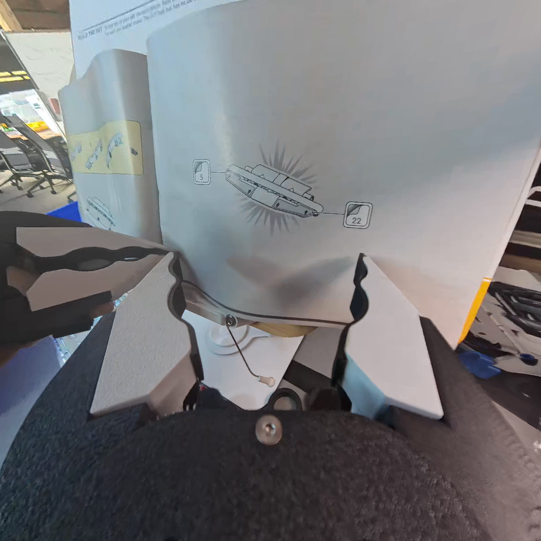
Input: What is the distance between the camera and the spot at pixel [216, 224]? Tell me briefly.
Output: Estimated at 18.3 centimeters.
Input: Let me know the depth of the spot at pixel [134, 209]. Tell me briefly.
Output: Maybe 21.4 centimeters.
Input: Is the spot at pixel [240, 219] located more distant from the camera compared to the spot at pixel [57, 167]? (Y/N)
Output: N
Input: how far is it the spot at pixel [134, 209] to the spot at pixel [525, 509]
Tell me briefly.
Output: 26.5 centimeters
